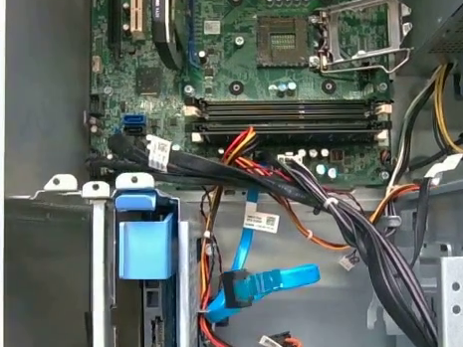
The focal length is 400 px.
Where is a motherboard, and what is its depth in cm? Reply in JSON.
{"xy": [203, 59], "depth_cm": 32.1}
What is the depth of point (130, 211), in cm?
18.4
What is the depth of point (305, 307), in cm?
33.3
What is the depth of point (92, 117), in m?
0.316
